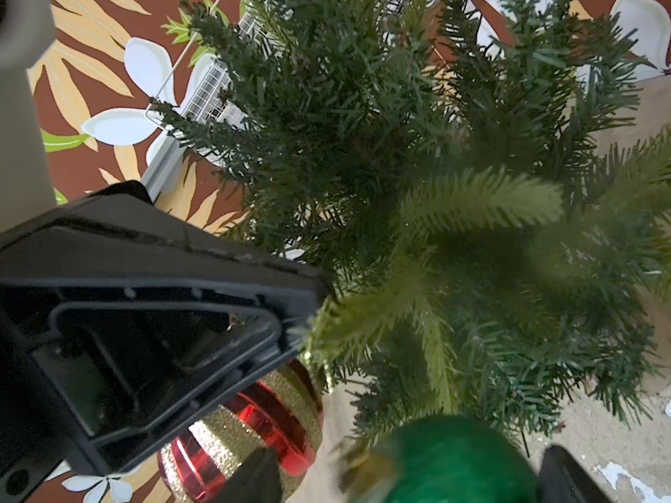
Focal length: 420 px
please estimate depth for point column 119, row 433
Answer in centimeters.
Looks like 13.0 cm.
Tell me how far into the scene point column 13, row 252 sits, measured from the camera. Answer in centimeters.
It's roughly 11.9 cm from the lens.
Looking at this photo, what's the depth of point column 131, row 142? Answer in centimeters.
About 70.7 cm from the camera.
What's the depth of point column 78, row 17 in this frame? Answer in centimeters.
I'd say 66.9 cm.
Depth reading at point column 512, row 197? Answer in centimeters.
Close to 12.9 cm.
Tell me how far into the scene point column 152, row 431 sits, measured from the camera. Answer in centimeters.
13.3 cm from the camera.
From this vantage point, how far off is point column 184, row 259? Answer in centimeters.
That's 11.8 cm.
